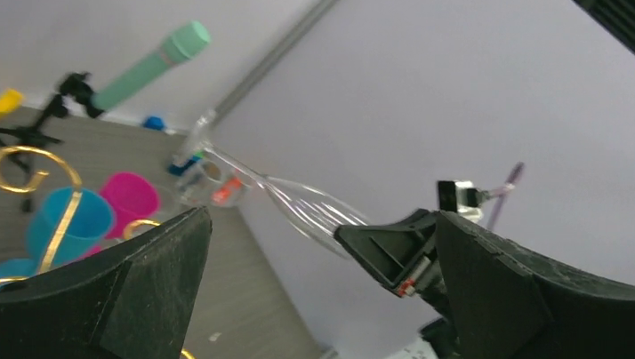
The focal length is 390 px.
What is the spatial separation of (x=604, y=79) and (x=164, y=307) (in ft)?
2.974

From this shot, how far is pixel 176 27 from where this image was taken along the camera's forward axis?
0.827 m

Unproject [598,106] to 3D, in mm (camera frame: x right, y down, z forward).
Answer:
(561, -146, 739)

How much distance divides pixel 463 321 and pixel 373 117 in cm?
85.7

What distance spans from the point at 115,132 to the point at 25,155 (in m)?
0.245

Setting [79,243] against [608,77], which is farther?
[608,77]

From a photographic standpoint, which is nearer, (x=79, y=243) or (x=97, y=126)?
(x=79, y=243)

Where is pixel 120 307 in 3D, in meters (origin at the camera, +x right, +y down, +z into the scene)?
(-0.044, 0.028, 0.087)

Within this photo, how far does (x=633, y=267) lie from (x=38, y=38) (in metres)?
1.180

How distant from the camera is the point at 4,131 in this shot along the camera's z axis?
628 mm

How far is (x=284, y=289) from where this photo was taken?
100.4 cm

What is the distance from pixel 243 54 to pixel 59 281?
100.9 cm

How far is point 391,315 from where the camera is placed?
912 mm

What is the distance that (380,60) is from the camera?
94.2 cm

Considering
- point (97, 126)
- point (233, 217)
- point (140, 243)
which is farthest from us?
point (233, 217)

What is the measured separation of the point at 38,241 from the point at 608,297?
1.874 feet

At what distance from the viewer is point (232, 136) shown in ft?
3.736

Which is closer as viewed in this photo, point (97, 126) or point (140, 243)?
point (140, 243)

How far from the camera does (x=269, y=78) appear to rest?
108.7 centimetres

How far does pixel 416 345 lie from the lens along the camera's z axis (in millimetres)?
691

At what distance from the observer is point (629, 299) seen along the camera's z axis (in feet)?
0.186

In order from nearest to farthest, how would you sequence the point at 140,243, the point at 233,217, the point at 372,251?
the point at 140,243, the point at 372,251, the point at 233,217

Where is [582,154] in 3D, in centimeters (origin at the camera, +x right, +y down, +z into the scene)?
(53.4, -5.1, 75.1)
